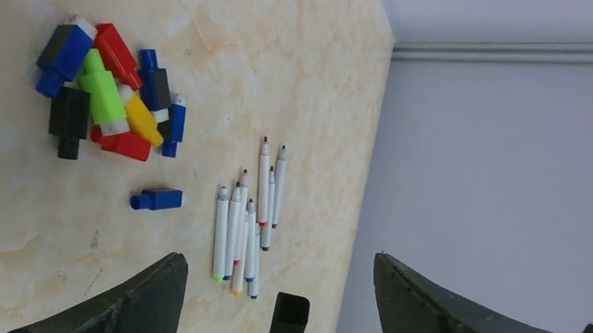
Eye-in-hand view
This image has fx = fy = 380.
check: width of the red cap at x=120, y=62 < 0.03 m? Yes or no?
Yes.
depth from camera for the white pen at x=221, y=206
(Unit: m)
0.317
